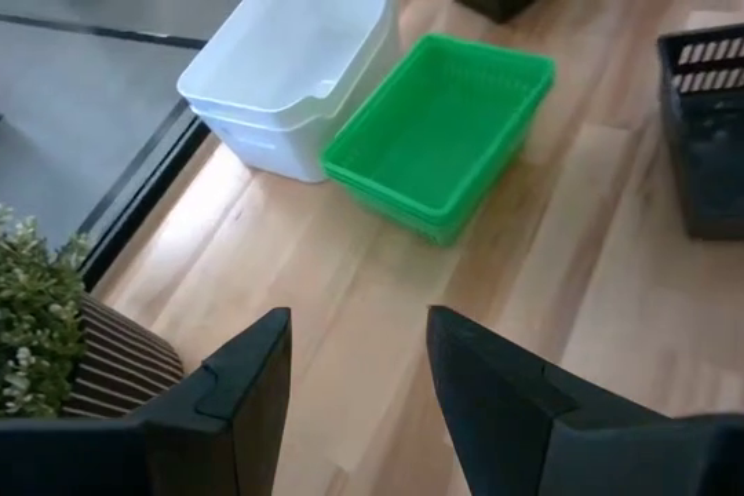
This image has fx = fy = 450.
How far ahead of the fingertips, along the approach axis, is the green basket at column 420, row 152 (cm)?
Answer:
about 31.7 cm
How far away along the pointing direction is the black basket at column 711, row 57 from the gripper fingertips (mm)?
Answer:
about 272 mm
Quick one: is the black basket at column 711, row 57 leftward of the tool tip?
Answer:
no
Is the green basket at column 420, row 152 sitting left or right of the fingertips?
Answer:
right
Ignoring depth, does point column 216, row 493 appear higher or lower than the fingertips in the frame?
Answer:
lower
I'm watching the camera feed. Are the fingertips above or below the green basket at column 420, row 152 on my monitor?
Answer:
below
